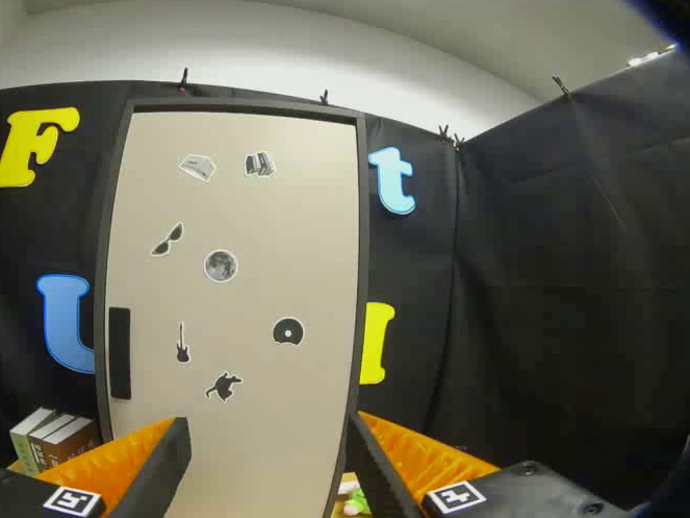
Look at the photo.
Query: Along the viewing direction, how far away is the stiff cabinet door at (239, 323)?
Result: 42.2 cm
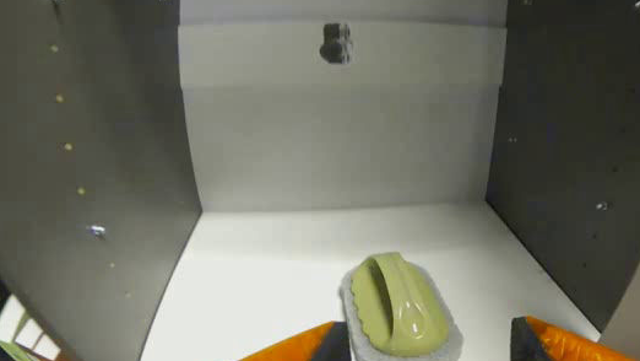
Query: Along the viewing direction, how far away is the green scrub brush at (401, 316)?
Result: 24.6 cm
